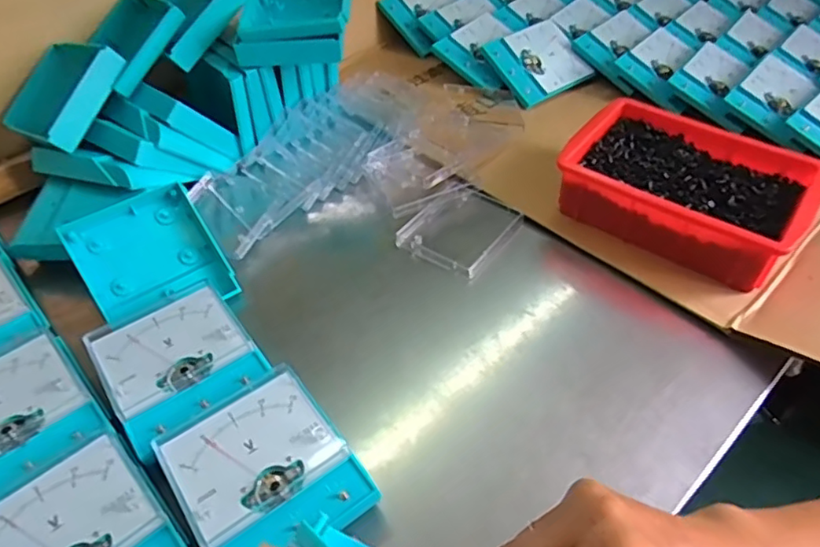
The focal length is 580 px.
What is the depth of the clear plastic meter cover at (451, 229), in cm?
55.2
